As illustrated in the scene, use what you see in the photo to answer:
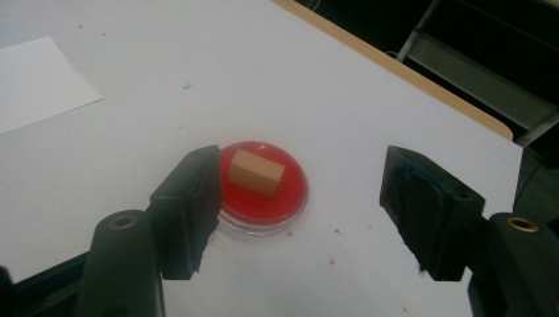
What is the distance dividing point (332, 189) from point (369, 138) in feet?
0.31

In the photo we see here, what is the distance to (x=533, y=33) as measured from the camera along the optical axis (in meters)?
1.23

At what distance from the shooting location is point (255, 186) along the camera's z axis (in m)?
0.20

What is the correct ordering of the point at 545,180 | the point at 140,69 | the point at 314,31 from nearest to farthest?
the point at 140,69 → the point at 314,31 → the point at 545,180

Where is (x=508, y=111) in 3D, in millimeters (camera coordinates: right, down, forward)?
(1159, -235, 1437)

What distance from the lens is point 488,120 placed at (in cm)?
44.7

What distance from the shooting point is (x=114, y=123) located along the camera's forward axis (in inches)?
9.30

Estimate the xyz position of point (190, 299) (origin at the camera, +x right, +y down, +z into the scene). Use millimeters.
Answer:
(-52, 82, 167)

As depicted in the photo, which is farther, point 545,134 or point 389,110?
point 545,134

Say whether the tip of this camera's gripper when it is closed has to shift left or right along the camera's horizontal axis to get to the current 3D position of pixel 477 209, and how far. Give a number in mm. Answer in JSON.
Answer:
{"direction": "right", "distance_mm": 39}

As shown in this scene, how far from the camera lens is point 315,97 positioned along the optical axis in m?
0.34

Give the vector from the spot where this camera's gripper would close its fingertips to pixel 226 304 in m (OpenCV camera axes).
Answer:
(-0.040, 0.081, 0.058)

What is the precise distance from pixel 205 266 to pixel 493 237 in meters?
0.16

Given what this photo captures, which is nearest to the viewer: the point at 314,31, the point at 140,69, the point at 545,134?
the point at 140,69

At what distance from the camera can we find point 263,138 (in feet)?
0.89

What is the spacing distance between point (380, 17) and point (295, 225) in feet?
5.51

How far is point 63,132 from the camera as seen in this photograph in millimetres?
218

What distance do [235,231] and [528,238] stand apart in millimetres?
168

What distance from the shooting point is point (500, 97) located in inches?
56.14

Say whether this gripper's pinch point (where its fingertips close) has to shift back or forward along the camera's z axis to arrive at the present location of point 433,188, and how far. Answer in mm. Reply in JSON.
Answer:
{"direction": "back", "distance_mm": 37}

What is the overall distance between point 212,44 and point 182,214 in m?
0.33

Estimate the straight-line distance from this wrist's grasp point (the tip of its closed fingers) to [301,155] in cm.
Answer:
15.6

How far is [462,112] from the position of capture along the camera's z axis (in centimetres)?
43.3

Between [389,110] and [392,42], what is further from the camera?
[392,42]

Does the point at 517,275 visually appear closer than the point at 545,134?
Yes

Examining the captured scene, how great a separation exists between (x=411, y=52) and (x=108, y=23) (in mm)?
1600

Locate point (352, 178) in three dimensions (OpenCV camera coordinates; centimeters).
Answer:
(6.8, 1.9, 26.5)
